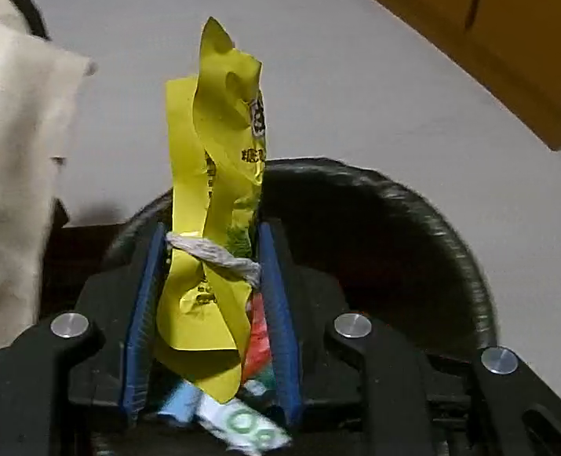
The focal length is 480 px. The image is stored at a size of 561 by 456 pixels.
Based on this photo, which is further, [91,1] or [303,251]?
[91,1]

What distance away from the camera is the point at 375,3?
138.4 cm

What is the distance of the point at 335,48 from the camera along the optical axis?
4.052 ft

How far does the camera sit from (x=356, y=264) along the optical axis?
0.362m

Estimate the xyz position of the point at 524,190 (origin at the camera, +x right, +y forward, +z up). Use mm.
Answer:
(538, 970, 55)

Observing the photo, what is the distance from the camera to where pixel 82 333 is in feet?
0.250

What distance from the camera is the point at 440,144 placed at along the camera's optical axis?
1041 mm

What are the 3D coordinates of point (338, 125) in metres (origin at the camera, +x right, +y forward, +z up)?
(0.133, 1.069, 0.227)

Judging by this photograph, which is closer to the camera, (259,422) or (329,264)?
(259,422)

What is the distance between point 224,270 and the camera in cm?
11.8

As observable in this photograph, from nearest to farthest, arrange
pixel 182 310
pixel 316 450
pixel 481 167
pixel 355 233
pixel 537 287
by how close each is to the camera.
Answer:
pixel 182 310 < pixel 316 450 < pixel 355 233 < pixel 537 287 < pixel 481 167

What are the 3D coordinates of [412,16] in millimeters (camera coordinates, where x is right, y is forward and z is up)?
(400, 1277, 590)

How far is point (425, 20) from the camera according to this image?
1236 mm

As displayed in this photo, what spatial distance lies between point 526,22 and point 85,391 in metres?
1.143

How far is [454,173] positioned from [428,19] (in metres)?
0.510

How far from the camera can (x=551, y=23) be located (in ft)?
2.845

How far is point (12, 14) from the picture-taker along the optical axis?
0.342 metres

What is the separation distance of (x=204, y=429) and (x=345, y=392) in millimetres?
277

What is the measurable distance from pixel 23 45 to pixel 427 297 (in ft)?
0.974

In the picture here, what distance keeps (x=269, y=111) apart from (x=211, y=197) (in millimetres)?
996

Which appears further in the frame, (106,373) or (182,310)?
(182,310)

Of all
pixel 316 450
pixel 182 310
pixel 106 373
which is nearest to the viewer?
pixel 106 373

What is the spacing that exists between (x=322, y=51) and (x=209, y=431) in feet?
3.618
